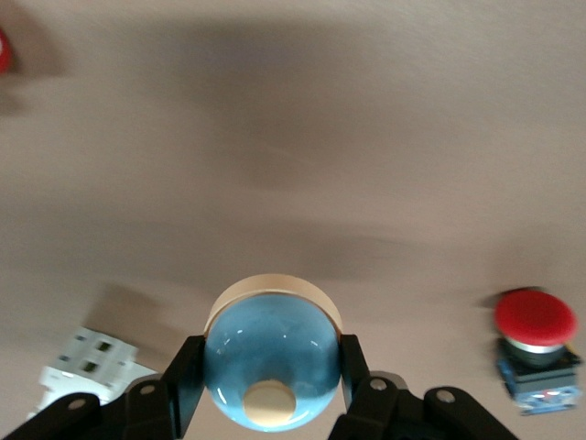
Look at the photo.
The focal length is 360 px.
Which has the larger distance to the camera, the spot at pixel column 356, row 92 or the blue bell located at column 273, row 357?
The more distant is the spot at pixel column 356, row 92.
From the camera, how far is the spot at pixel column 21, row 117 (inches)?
Around 7.1 in.
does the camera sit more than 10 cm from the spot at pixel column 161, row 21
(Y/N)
Y
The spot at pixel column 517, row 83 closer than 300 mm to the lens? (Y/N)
Y
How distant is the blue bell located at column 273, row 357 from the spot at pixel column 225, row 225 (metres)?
The distance is about 0.095 m.
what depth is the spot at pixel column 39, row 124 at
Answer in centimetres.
Roughly 18.2 cm.
